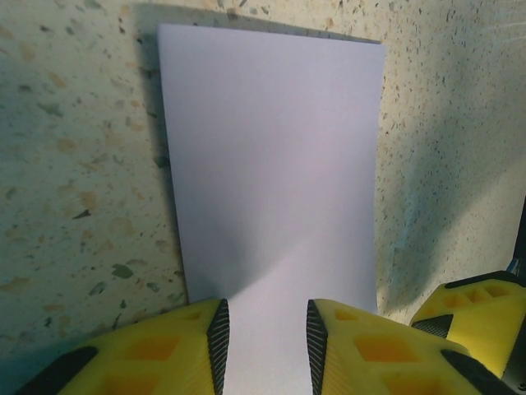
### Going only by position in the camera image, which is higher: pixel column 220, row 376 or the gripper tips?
the gripper tips

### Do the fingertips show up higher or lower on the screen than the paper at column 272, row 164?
lower

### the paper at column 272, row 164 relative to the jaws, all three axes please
1 millimeter to the right, 37 millimeters up, 25 millimeters forward

